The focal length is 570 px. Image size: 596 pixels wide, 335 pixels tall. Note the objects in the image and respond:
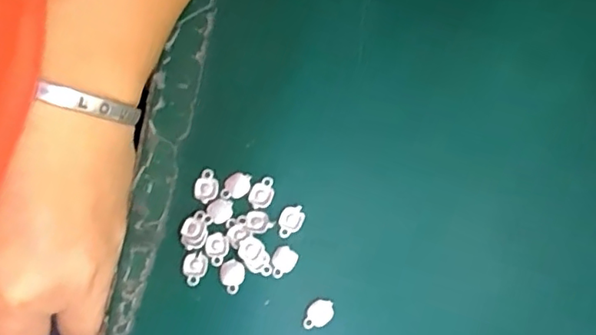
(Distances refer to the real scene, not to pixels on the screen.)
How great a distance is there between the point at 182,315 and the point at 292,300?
0.151 feet

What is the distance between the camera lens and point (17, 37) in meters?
0.188

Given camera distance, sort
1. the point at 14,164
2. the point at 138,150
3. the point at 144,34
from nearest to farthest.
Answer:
the point at 14,164 < the point at 144,34 < the point at 138,150

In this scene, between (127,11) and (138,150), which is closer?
(127,11)

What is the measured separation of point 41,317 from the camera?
219 mm

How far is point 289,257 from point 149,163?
73 millimetres

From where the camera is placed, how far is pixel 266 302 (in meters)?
0.238

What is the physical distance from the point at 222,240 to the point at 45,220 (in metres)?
0.070

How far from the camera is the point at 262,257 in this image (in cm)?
23.7

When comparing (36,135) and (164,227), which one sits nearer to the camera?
(36,135)

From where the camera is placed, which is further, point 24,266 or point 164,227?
point 164,227

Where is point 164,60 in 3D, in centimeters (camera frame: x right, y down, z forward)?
(-6.0, -4.8, 25.5)

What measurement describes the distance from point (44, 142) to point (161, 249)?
0.213ft

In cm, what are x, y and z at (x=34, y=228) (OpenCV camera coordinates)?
(-9.5, 2.2, 20.4)

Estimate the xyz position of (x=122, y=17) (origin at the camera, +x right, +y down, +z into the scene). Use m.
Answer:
(-0.068, -0.058, 0.219)

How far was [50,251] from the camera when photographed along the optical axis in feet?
0.675

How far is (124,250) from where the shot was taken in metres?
0.239

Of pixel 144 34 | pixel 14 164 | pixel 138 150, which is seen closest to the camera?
pixel 14 164

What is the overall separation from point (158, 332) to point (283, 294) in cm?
5.3

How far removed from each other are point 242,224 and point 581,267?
0.151 metres

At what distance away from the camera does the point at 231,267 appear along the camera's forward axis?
9.38 inches

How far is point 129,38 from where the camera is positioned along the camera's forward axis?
0.222 m

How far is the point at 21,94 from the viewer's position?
195mm
